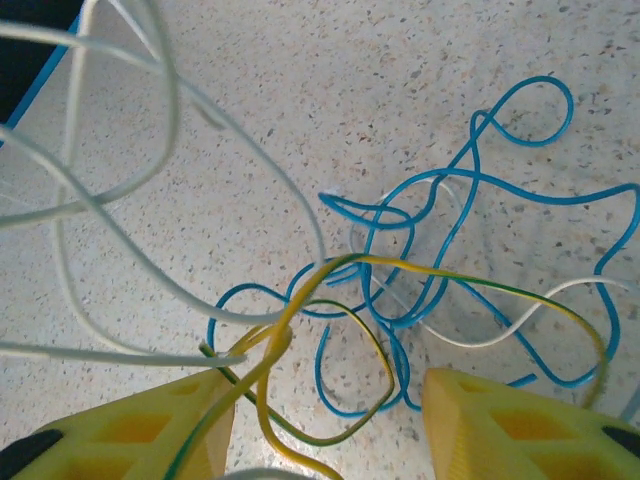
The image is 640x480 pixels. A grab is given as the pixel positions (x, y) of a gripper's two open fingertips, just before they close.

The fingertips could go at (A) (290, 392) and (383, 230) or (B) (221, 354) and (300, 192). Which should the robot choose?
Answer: A

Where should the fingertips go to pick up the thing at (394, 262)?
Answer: [[311, 211], [427, 366]]

